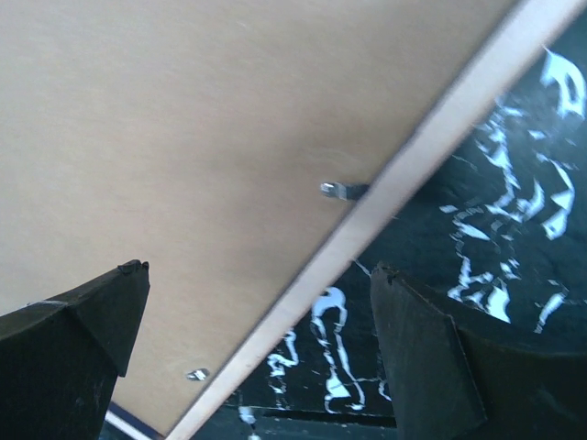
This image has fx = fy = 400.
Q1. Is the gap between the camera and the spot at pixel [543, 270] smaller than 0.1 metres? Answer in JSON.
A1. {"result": false}

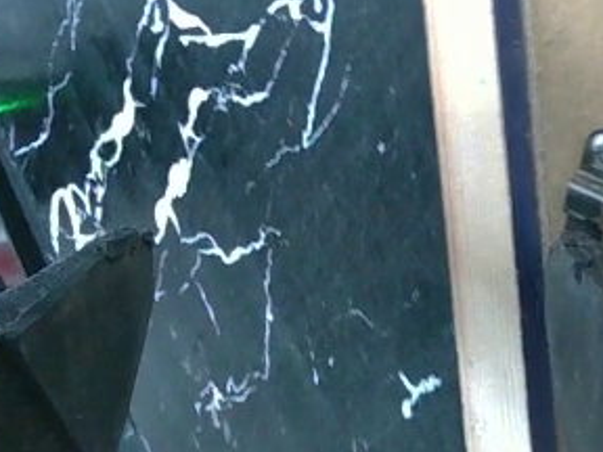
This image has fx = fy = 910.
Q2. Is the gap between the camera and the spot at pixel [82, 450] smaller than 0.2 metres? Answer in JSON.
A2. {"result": true}

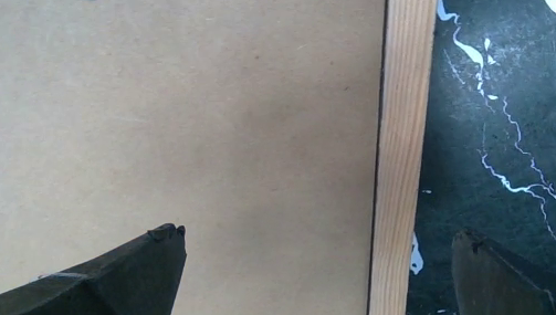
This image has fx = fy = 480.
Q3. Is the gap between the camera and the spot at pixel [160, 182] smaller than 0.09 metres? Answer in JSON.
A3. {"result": false}

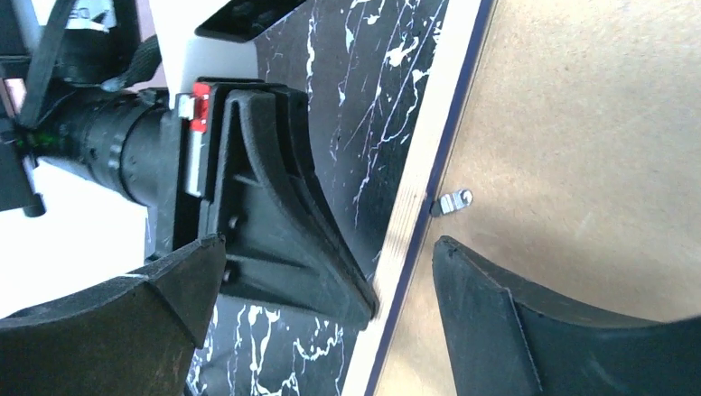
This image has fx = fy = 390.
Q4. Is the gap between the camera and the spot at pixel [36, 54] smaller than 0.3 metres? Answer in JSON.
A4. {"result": true}

